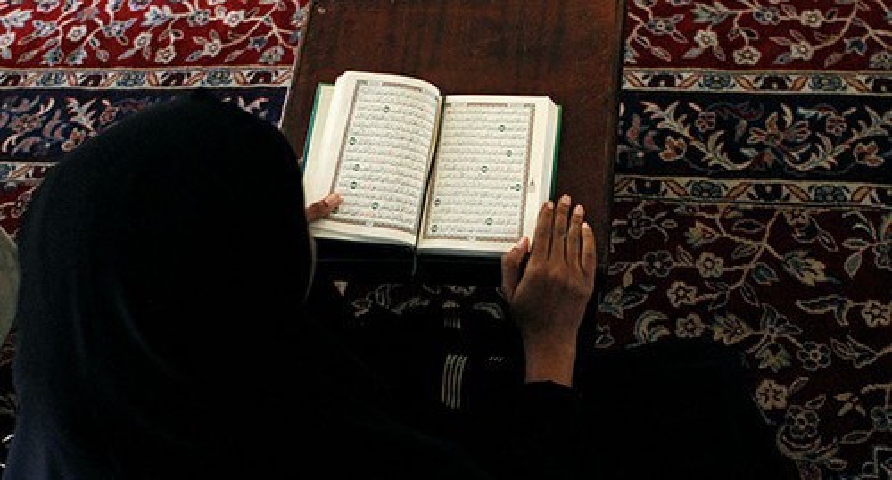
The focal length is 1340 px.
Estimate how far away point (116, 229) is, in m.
1.098
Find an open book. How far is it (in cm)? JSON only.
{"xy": [429, 165], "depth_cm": 152.1}
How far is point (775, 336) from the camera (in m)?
1.912
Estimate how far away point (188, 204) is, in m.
1.121
